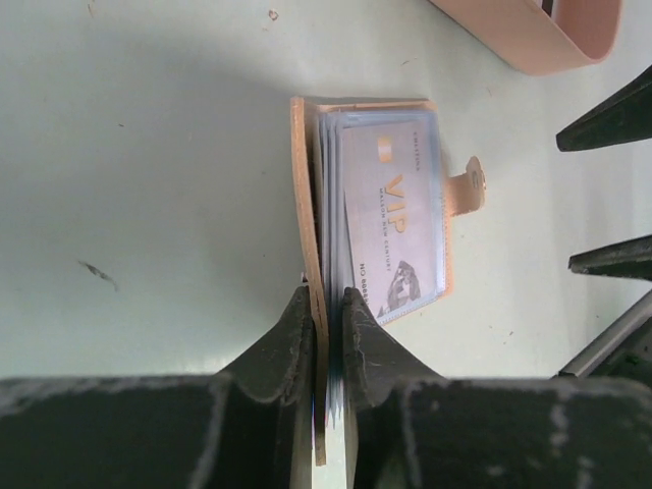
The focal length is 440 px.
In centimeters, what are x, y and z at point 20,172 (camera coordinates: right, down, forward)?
(-8.9, -2.1, 12.8)

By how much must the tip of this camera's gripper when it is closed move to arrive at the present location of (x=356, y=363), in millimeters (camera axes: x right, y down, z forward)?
(4, 4, -66)

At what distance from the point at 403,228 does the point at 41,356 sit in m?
0.144

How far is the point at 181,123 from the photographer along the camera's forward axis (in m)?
0.154

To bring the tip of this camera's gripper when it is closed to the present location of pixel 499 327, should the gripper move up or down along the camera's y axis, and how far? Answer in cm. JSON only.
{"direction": "down", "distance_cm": 3.5}

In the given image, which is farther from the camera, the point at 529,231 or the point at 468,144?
the point at 529,231

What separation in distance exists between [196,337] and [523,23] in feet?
0.692

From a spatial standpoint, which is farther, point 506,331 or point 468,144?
point 506,331

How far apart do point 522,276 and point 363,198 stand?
161 mm

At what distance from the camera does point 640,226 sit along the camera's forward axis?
0.406 m

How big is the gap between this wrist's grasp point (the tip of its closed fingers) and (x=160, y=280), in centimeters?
5.9

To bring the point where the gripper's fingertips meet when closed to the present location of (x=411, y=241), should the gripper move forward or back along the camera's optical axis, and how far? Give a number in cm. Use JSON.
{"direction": "forward", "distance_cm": 5.2}

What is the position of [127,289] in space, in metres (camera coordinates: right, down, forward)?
(-0.066, 0.015, 0.147)

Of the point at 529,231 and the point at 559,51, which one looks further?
the point at 529,231

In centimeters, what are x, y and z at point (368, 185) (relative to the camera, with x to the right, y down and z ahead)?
(1.8, -2.5, 18.5)

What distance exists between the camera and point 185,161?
6.11 inches

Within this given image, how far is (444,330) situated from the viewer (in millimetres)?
245

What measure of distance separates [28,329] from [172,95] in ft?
0.286

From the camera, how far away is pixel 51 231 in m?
0.133

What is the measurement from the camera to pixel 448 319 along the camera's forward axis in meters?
0.246

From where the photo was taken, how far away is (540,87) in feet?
0.945

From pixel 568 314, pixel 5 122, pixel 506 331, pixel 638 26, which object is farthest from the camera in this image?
pixel 638 26

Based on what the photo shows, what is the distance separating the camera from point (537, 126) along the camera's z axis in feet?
0.947

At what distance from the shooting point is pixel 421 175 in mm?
201

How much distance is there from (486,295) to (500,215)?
0.051 m

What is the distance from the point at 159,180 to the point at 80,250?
33mm

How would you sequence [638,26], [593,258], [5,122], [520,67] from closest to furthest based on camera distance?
[5,122]
[593,258]
[520,67]
[638,26]
